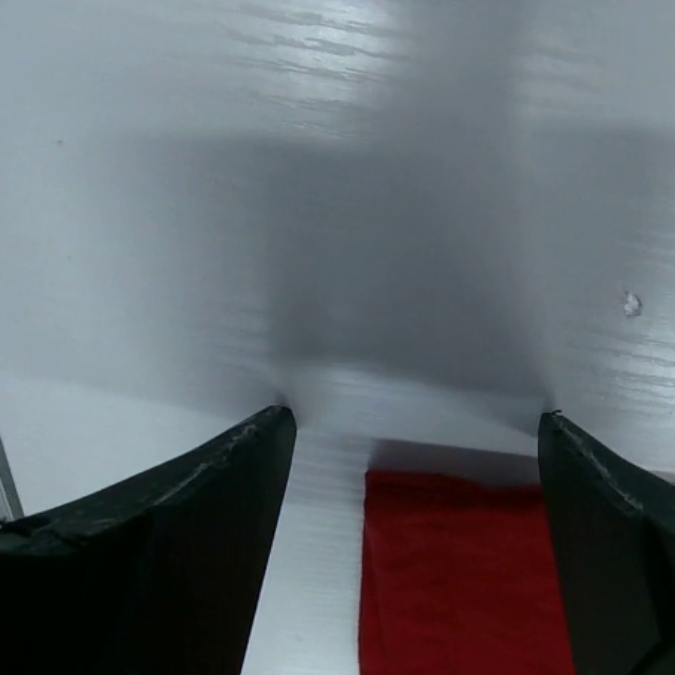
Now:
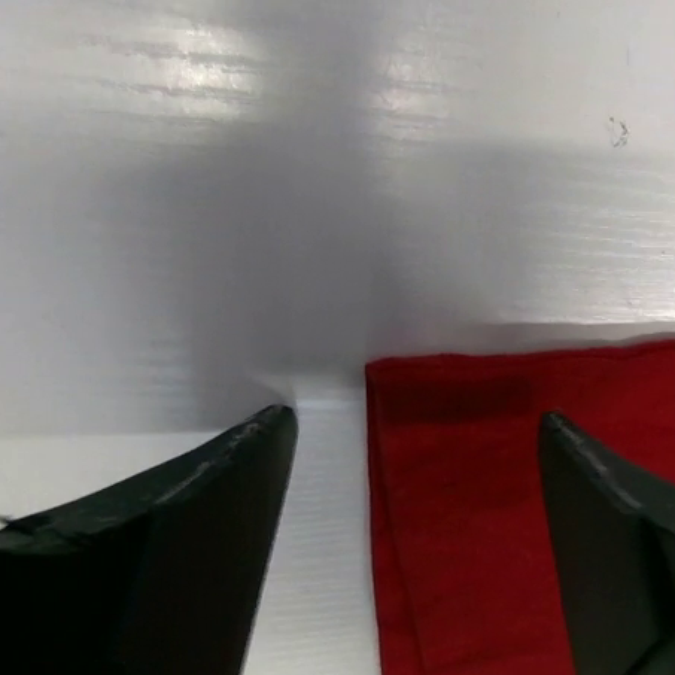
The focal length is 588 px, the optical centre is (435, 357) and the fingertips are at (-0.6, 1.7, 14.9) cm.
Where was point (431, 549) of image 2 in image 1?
[413, 630]
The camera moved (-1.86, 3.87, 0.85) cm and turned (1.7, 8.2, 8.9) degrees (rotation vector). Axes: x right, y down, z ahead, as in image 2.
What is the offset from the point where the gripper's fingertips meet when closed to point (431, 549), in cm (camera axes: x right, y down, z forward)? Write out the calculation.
In image 1: (413, 630)
Lens distortion: small
With the camera's turn undone = (413, 630) rotated by (-1.7, -8.2, -8.9) degrees = (372, 661)
Shift in y = 661 - 549 = 112 px
Pixels from centre = 661 - 357 = 304 px
Depth = (focal length * move down - pixels from centre * move ahead) / shift = (588 * 3.87 - 304 * 0.85) / 112 = (2275.56 - 258.4) / 112 = 2017.16 / 112 = 18.0 cm
Right of the camera = (x - centre x) * depth / focal length = (431 - 435) * 18.0 / 588 = -0.1 cm
Down from the camera = (y - centre y) * depth / focal length = (549 - 357) * 18.0 / 588 = 5.9 cm
Offset = (right, down, depth) - fingertips = (-0.1, 5.9, 18.0) - (-0.6, 1.7, 14.9) = (0.5, 4.2, 3.1) cm
Between the fingers? no
